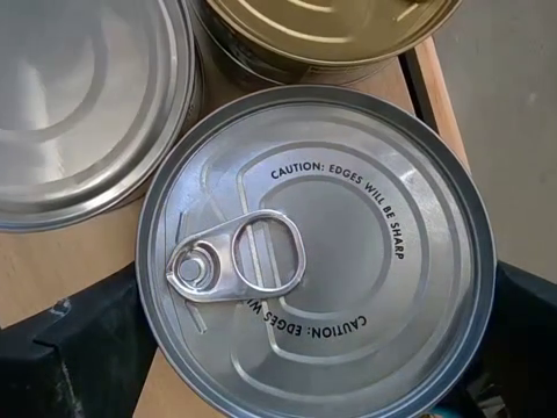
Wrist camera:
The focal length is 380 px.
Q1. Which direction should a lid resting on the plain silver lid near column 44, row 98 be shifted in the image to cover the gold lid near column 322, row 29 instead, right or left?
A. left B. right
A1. B

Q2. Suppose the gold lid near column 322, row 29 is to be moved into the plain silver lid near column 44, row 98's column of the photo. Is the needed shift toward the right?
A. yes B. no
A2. B

